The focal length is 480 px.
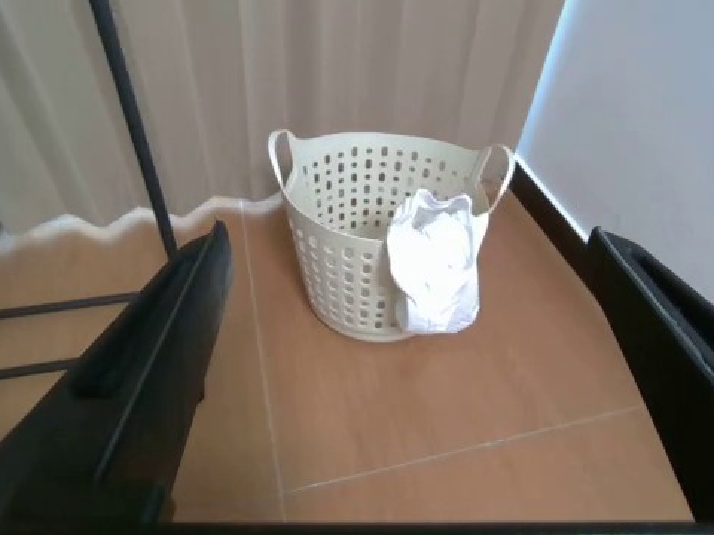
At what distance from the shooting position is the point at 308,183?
1073 millimetres

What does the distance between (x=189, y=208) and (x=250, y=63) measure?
1.470 ft

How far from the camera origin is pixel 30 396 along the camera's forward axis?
0.962m

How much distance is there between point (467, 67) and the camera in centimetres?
123.9

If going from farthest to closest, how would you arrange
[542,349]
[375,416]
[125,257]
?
[125,257] > [542,349] > [375,416]

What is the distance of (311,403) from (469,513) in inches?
13.97

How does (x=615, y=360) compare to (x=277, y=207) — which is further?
(x=277, y=207)

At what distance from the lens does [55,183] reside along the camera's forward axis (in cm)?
124.1

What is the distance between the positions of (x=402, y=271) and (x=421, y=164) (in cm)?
42.3

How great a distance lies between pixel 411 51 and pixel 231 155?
0.530m

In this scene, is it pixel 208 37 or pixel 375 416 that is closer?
pixel 375 416

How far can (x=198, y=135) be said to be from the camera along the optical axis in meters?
1.259

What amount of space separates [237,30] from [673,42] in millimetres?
895

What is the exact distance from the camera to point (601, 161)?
1.156 meters

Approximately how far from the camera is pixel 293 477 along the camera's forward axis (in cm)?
86.6

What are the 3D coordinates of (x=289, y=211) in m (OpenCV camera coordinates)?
(-0.122, -0.102, 0.895)

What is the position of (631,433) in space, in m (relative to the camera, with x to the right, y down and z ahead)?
(0.551, 0.333, 0.946)

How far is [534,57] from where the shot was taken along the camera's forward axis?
1253 mm

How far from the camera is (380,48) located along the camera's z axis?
1163 millimetres

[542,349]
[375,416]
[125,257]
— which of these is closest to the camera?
[375,416]

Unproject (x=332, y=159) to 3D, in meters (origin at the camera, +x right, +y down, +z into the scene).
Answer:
(-0.053, -0.241, 1.094)

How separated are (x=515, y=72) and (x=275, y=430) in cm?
106.8

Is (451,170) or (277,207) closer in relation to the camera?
(451,170)
